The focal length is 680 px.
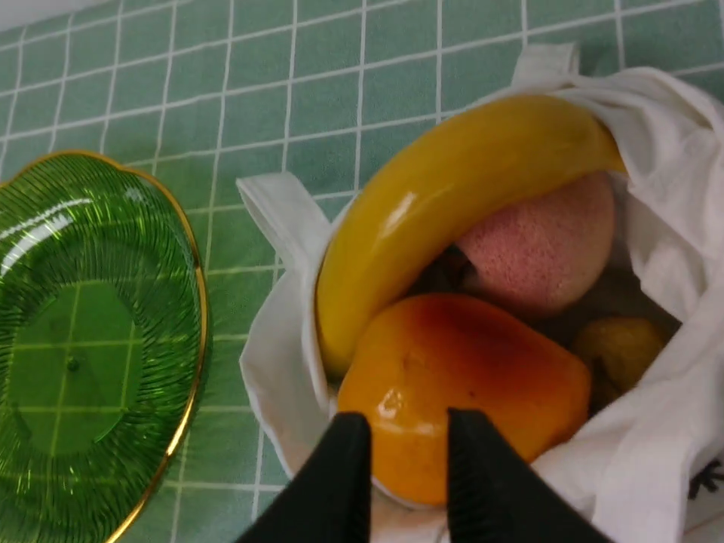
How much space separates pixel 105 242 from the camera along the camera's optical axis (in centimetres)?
45.1

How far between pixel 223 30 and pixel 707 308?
0.367m

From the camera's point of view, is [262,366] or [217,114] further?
[217,114]

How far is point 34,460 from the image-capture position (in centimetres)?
42.8

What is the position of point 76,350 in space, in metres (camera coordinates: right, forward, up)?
(-0.180, 0.438, -0.050)

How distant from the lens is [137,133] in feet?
1.548

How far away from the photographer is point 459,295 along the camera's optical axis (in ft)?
0.864

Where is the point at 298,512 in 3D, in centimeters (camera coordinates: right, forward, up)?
(-0.8, 8.3, -2.9)

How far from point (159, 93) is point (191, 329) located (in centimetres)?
17.7

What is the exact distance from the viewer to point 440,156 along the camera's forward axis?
0.239 m

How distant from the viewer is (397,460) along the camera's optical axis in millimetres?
245

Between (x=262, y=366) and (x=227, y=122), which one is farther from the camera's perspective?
(x=227, y=122)

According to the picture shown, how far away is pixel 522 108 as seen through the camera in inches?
9.33

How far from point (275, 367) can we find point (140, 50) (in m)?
0.295

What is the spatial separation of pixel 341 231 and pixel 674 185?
124 mm

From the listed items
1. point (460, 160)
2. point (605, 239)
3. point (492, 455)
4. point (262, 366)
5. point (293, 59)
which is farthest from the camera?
point (293, 59)

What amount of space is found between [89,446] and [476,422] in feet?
1.191

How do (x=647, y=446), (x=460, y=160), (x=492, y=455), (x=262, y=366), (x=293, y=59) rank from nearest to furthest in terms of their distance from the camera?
(x=492, y=455) → (x=647, y=446) → (x=460, y=160) → (x=262, y=366) → (x=293, y=59)

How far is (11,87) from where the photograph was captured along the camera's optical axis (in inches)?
21.36

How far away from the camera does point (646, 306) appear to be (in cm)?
29.8

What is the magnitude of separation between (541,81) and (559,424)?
13.2 cm

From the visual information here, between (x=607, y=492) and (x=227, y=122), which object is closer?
(x=607, y=492)

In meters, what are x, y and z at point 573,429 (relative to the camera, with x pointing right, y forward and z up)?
(0.073, 0.234, -0.055)
